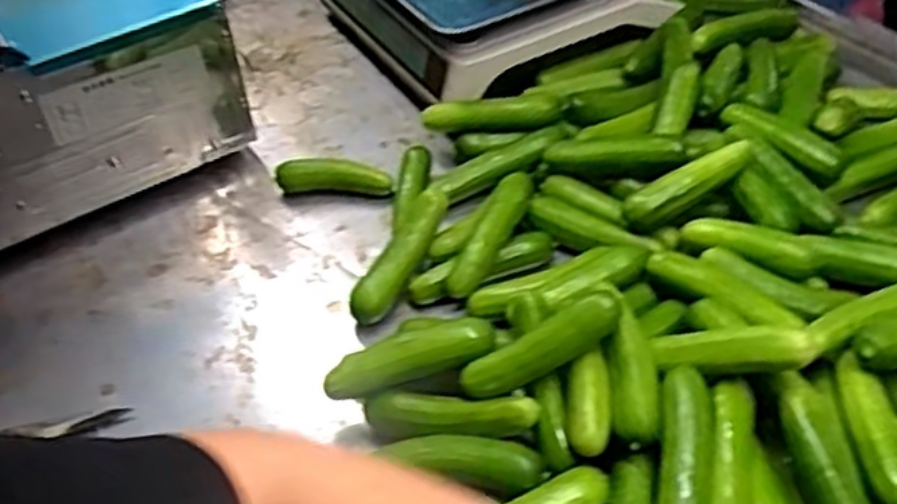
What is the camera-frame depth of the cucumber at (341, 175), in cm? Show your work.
Edges: (274, 177), (393, 180)
Actual span parallel to the image plane ≈ 11.1 cm
Apparent span = √((393 - 274)² + (180 - 177)²) = 119 px
Focal length ≈ 880 px
Depth = focal length · actual span / apparent span = 880 · 11.1 / 119 = 82.1 cm
